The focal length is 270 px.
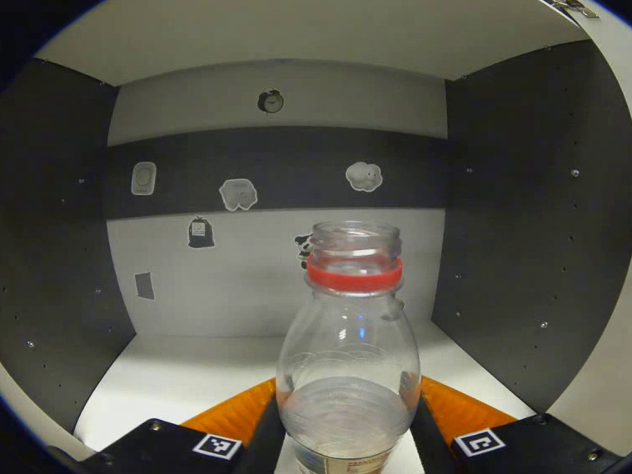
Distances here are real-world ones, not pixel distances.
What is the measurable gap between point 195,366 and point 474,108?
51.9 centimetres

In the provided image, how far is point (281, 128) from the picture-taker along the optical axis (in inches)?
12.23

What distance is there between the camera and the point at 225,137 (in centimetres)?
30.4

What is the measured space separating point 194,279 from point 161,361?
14.3 cm

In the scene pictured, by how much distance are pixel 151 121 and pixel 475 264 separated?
0.48 metres

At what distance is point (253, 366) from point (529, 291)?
1.096ft

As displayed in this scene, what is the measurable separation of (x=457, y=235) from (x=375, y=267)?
0.988ft

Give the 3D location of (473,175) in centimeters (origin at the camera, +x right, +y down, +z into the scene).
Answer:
(19.3, -9.1, 28.3)

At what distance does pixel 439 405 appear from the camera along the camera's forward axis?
0.09 metres

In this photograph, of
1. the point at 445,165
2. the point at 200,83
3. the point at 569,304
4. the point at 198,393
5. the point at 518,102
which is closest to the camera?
the point at 569,304

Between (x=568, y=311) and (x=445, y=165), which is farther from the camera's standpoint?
(x=445, y=165)

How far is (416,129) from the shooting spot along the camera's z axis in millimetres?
326

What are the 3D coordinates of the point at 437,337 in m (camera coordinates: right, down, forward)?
(0.181, 0.174, 0.346)

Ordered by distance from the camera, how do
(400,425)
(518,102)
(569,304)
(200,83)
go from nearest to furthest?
(400,425) < (569,304) < (518,102) < (200,83)

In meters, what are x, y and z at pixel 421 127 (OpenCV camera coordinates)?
(0.144, -0.178, 0.326)

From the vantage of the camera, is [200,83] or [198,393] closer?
[198,393]

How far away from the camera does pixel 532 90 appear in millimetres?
155

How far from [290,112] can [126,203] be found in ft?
0.85

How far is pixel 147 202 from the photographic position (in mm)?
307

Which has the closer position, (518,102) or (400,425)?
(400,425)

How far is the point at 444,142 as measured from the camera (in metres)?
0.33

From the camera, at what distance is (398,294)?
381mm

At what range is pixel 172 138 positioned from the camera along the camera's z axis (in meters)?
0.29
